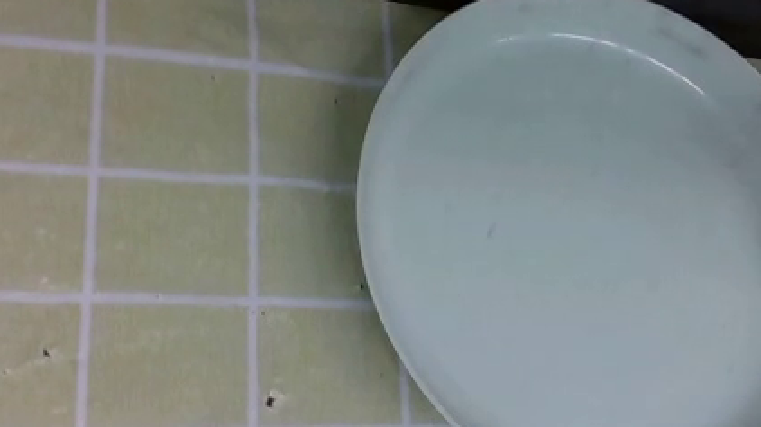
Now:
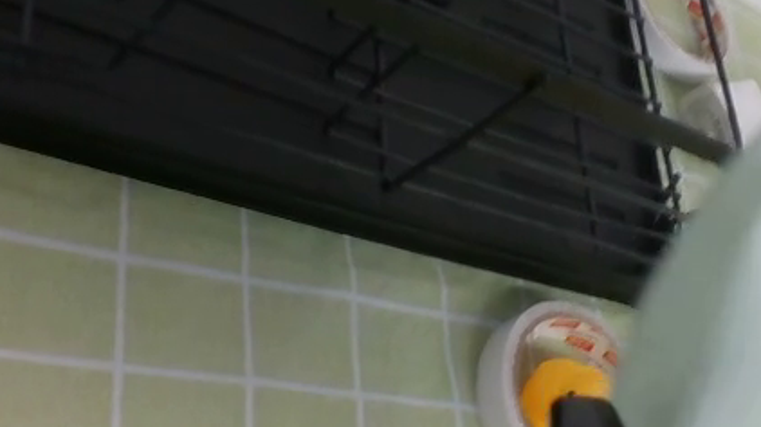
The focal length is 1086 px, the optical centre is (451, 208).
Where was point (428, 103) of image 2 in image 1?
out of view
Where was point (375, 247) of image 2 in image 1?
[759, 64]
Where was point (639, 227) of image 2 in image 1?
out of view
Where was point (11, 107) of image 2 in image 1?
out of view
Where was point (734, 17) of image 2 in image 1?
out of view
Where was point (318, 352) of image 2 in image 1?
[710, 173]
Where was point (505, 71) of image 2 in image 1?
out of view
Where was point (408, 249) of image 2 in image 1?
out of view
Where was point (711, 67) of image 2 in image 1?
out of view
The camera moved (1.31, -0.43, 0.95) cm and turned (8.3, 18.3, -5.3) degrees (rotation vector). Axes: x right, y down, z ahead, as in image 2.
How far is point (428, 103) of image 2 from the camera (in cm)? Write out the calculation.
Same point in image 1: out of view, so can't triangulate
Estimated depth ≈ 53.1 cm
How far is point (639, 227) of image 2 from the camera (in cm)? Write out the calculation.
Same point in image 1: out of view, so can't triangulate
Estimated depth ≈ 58.2 cm
